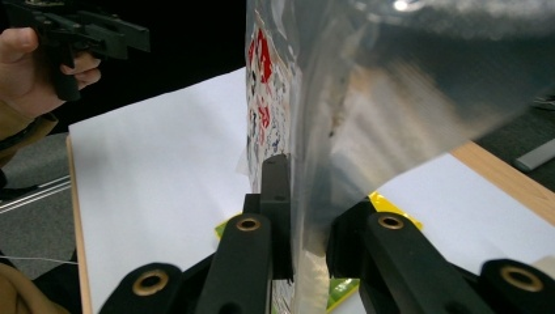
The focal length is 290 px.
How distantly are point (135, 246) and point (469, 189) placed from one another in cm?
44.4

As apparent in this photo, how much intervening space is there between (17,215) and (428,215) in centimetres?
155.5

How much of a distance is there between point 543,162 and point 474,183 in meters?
1.24

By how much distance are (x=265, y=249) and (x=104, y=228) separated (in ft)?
1.27

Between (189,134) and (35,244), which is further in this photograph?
(35,244)

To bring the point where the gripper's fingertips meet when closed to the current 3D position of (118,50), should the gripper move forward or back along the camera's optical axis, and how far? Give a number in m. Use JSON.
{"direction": "forward", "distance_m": 0.166}

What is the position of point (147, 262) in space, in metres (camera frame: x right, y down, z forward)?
(-0.154, 0.125, 0.336)

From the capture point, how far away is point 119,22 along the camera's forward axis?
1.011 feet

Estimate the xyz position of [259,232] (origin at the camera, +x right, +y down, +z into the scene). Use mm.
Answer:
(-4, 18, 67)

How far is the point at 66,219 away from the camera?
118.0 cm

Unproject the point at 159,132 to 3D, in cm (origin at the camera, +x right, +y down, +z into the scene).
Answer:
(-20.3, -4.2, 48.9)

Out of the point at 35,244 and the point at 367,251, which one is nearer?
the point at 367,251

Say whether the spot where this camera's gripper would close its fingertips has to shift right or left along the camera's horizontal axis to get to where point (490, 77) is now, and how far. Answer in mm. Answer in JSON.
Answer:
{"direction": "right", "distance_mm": 29}

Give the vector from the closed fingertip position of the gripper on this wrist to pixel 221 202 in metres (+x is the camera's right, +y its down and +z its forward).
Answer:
(-0.084, 0.055, 0.276)

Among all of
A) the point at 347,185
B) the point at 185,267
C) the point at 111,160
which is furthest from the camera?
the point at 111,160

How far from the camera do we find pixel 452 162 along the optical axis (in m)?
0.42

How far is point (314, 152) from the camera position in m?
0.06

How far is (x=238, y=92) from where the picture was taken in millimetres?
562

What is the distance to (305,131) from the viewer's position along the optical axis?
6.0cm

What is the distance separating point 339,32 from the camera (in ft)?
0.15

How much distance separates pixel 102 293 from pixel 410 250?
361 millimetres

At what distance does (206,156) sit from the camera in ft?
1.47

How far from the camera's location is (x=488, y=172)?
413 mm

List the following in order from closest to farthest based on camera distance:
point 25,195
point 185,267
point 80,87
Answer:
point 185,267 → point 80,87 → point 25,195

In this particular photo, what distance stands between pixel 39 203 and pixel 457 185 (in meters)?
1.55

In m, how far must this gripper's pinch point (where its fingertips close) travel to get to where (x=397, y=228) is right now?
0.05

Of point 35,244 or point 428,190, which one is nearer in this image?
point 428,190
